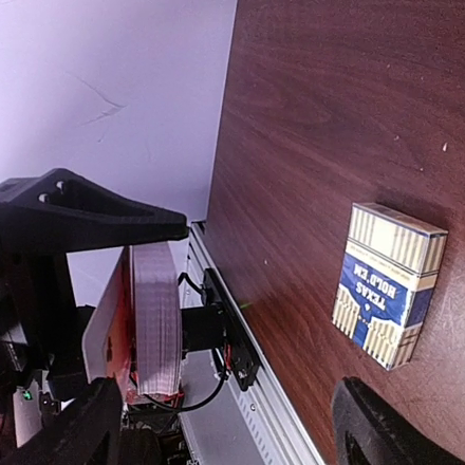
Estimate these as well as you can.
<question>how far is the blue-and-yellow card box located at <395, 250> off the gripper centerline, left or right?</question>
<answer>Right: 3.9 in.</answer>
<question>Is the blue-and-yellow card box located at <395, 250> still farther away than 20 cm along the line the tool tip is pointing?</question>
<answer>Nope.</answer>
